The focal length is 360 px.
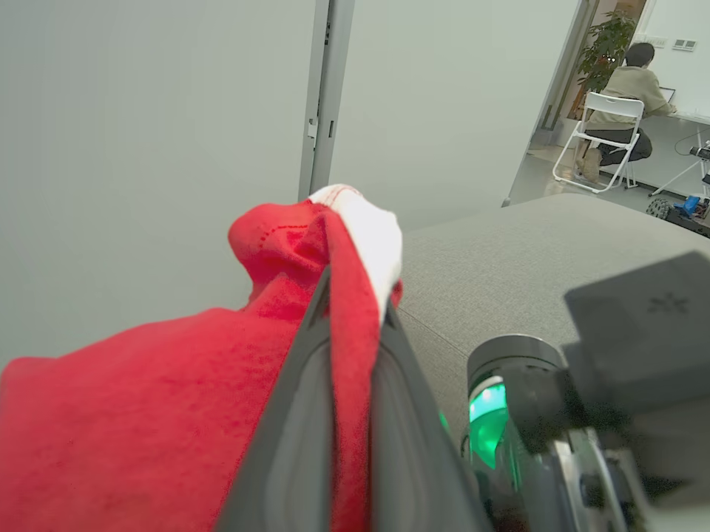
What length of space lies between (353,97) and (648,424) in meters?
0.82

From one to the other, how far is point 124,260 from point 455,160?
3.110 feet

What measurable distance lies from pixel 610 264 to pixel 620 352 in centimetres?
70.2

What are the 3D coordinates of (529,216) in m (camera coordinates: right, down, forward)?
(0.410, -0.117, 0.866)

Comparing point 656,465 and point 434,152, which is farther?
point 434,152

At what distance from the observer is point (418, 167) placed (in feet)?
3.44

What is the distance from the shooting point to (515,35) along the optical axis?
1046 millimetres

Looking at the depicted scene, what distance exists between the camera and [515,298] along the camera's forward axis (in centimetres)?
52.9

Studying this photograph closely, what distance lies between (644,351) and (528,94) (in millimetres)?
1398

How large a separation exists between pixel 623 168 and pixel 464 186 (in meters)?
2.33

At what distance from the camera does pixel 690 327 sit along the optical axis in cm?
7.9

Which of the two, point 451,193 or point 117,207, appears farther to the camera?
point 451,193

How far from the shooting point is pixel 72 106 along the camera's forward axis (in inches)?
19.36

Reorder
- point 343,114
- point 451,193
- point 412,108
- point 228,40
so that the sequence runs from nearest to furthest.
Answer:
point 228,40
point 343,114
point 412,108
point 451,193

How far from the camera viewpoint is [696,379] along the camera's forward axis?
7.3 centimetres

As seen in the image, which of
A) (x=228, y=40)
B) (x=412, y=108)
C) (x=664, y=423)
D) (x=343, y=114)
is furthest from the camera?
(x=412, y=108)

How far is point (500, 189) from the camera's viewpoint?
142.9cm

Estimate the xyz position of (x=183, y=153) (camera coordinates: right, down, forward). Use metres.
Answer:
(-0.300, -0.197, 0.623)

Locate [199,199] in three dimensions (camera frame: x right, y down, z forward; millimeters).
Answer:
(-296, -127, 678)

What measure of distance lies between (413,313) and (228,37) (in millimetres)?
530

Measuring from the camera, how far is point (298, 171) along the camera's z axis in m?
0.80

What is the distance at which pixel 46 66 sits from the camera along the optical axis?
1.485 feet

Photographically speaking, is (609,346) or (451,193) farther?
(451,193)
